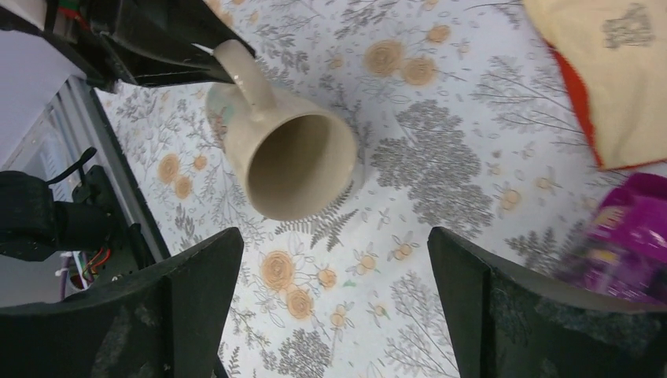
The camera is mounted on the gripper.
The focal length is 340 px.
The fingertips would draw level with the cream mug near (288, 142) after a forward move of 6.1 inches.
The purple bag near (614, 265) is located 6.0 inches from the end effector's fingertips.
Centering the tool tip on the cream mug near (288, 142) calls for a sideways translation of 1.7 inches to the left.
